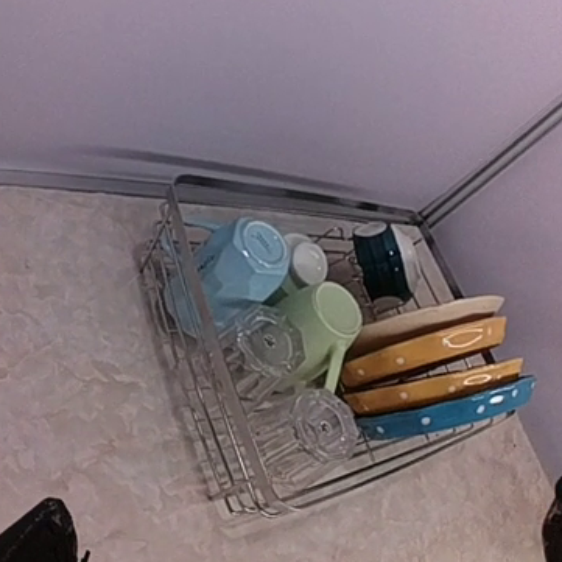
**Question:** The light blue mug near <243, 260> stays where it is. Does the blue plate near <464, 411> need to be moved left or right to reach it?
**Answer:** left

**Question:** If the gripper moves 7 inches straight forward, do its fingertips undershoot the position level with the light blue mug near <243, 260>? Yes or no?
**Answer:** yes

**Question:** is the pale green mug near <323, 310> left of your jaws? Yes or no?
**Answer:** no

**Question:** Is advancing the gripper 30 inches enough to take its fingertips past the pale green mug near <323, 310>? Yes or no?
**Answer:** yes

